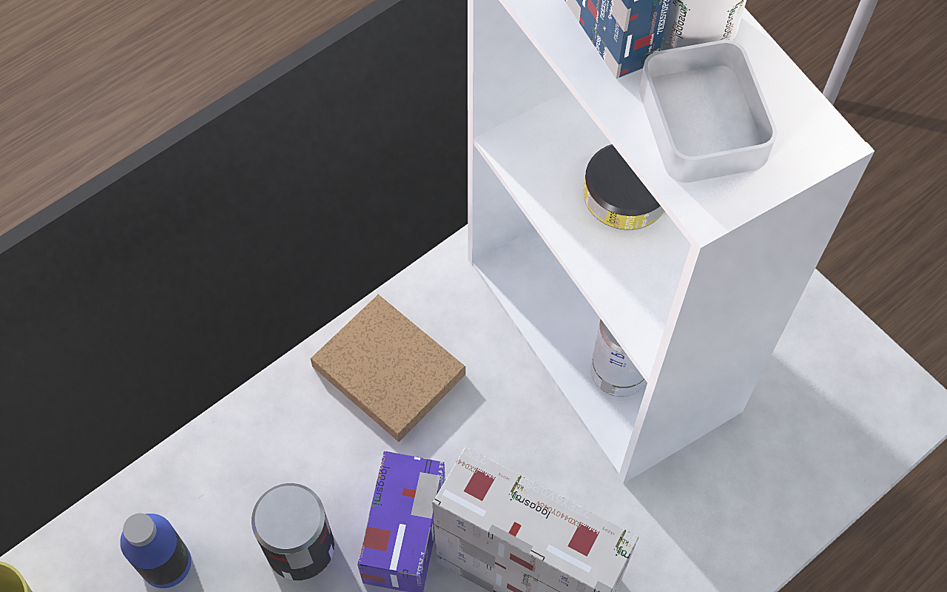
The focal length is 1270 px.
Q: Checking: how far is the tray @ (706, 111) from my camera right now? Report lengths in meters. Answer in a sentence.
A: The tray @ (706, 111) is at a depth of 0.99m.
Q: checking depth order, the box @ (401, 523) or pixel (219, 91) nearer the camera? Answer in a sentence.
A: Depth-wise, of the box @ (401, 523) and pixel (219, 91), the nearer is the box @ (401, 523).
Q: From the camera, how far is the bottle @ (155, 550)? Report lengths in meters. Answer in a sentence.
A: From where the picture was taken, the bottle @ (155, 550) is about 1.27m away.
